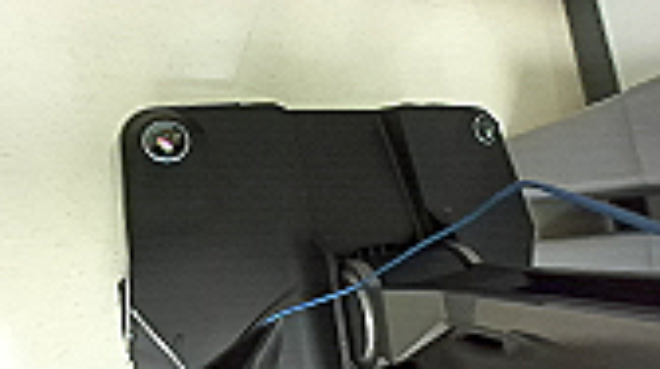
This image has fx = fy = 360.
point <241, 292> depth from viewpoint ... 42.9 cm
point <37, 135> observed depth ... 64.5 cm
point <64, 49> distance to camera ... 68.4 cm
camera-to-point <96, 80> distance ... 69.4 cm
